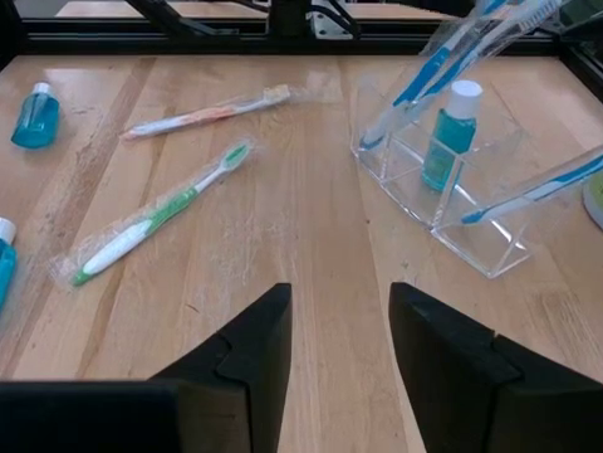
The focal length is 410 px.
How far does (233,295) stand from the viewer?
0.29 meters

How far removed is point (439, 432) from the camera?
7.7 centimetres

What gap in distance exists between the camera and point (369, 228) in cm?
33.1

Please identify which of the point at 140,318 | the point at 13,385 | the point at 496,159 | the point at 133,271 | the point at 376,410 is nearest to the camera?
the point at 13,385

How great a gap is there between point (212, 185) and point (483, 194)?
24.1 cm

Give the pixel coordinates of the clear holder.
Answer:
(439, 176)

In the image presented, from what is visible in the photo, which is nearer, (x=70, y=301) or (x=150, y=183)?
(x=70, y=301)

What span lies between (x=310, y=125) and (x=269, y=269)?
192 mm

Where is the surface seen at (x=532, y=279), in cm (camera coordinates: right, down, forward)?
(17.0, 3.9, 29.8)

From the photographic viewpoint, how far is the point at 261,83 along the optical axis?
19.10 inches

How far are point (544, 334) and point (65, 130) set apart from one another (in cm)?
46.6

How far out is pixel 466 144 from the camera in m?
0.31

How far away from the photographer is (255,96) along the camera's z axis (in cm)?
46.5

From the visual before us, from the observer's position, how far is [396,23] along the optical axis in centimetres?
56.2

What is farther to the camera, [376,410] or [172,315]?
[172,315]

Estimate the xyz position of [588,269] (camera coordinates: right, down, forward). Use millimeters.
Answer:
(218, 33, 305)

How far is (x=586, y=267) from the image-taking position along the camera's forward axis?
0.31 metres

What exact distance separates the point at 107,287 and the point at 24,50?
1.402 ft
